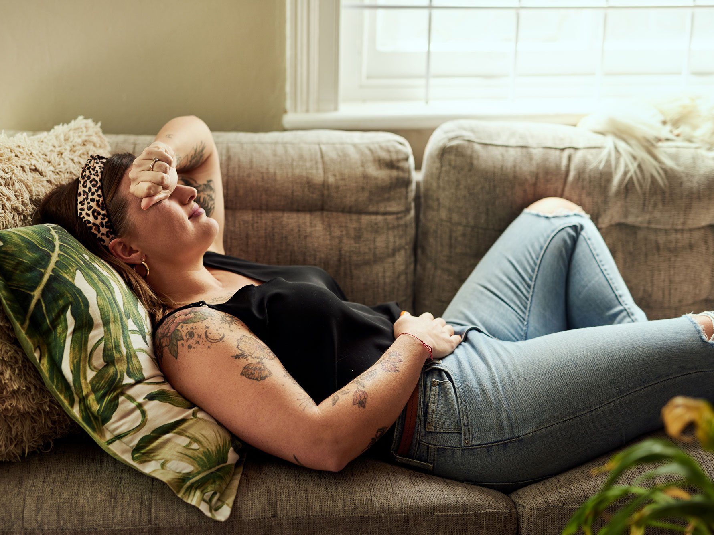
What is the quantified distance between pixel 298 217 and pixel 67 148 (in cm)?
57

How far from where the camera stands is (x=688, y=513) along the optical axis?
48 centimetres

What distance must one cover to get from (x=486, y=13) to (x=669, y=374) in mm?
1495

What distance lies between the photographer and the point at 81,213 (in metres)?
1.19

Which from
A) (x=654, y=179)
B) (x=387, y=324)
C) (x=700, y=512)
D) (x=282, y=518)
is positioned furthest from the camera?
(x=654, y=179)

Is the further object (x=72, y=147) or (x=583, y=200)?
(x=583, y=200)

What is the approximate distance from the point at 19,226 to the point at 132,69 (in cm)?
79

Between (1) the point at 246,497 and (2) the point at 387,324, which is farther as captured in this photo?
(2) the point at 387,324

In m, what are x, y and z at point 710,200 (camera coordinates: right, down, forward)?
(0.98, -0.19, 1.60)

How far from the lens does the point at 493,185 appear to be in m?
1.61

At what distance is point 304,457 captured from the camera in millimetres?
992

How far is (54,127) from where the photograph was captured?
4.68ft

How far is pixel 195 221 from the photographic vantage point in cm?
126

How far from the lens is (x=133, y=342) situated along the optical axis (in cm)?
102

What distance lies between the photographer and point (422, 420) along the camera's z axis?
113 cm

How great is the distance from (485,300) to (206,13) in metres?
1.15

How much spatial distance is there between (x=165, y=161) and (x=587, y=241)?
102 centimetres

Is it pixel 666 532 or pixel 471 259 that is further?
pixel 471 259

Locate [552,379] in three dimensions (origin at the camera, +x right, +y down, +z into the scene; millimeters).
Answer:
(382, 219, 1136)

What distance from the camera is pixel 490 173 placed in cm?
161

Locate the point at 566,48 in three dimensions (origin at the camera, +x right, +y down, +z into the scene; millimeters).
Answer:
(779, -815, 2161)

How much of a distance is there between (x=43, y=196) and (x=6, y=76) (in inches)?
28.7

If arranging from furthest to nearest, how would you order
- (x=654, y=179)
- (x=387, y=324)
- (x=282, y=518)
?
(x=654, y=179), (x=387, y=324), (x=282, y=518)
